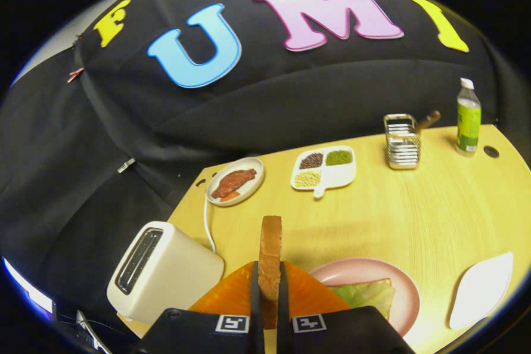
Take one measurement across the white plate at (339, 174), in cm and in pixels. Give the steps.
Physical size ≈ 15.1 cm
Edge pixels: (291, 177), (355, 168)
Size in the image = sqrt((355 - 291)^2 + (177 - 168)^2) = 65 px
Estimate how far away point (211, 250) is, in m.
0.400
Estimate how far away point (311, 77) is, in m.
0.453
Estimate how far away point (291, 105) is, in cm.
53.3
